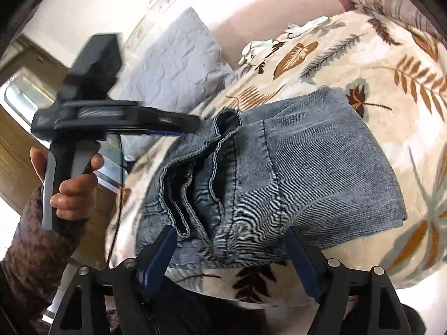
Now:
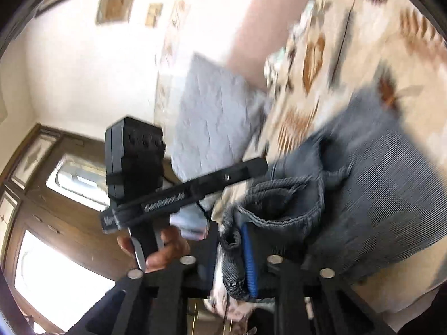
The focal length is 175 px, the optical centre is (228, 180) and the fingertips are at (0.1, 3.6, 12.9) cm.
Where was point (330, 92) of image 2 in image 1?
[299, 82]
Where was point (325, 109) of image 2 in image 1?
[287, 93]
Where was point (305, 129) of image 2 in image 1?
[258, 105]
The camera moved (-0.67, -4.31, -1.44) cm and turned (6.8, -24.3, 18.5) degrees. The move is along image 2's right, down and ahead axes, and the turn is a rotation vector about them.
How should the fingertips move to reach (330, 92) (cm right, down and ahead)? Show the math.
Match in image 1: (299, 82)
Lens distortion: too large to triangulate
Depth: about 22.3 cm
Right of the camera: about 16.7 cm
Down from the camera: about -14.5 cm
From the fingertips = (right, down, depth) - fingertips = (16.7, -14.5, 22.3) - (0.1, 3.6, 12.9) = (16.6, -18.1, 9.4) cm
Between the fingers? no
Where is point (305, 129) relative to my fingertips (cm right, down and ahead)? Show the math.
Match in image 1: (258, 105)
Lens distortion: noticeable, but triangulation still works here
Without the rotation = (258, 105) rotated by (-6.8, 24.3, -18.5) degrees = (314, 101)
Shift in y = 101 - 129 = -28 px
Pixels from centre = 101 - 180 = -79 px
Depth = (focal length * move down - pixels from centre * move ahead) / shift = (175 * (-4.31) - (-79) * (-1.44)) / (-28) = (-754.25 - 113.76) / (-28) = -868.01 / (-28) = 31.0 cm
Right of the camera: about 15.0 cm
Down from the camera: about -10.1 cm
From the fingertips = (right, down, depth) - fingertips = (15.0, -10.1, 31.0) - (0.1, 3.6, 12.9) = (14.9, -13.7, 18.1) cm
Between the fingers? no
